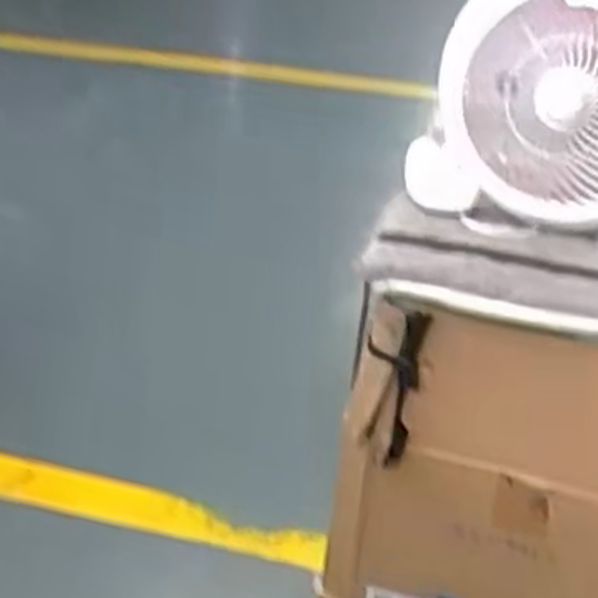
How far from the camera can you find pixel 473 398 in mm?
933

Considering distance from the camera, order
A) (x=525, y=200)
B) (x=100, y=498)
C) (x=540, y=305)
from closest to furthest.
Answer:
(x=540, y=305) < (x=525, y=200) < (x=100, y=498)

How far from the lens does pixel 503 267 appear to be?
0.917 metres

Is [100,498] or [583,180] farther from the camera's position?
[100,498]

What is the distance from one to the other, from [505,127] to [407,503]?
338 mm

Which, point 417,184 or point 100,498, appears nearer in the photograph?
point 417,184

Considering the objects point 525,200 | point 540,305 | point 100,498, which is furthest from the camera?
point 100,498

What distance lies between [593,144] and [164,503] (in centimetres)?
89.6

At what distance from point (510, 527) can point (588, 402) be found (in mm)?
132

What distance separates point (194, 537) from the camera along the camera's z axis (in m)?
1.546

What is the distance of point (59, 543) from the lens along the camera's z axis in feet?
5.135

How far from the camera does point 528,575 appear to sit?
96.0cm

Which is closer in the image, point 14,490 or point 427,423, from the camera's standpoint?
point 427,423

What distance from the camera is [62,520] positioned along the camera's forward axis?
1.579 meters

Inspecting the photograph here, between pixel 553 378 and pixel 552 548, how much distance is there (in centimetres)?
15.5

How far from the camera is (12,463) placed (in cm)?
164.5

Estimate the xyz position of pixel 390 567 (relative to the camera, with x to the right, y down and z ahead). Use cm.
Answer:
(8.4, 24.6, 100.6)

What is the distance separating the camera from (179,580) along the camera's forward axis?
1.520 m

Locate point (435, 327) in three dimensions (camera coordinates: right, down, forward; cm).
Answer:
(11.2, 2.4, 91.7)

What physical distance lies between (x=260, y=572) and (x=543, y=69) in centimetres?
84.3

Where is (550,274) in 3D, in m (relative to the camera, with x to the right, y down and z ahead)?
(0.203, -0.019, 0.907)

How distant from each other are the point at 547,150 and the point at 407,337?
201mm

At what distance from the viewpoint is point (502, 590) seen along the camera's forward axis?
97.5 cm
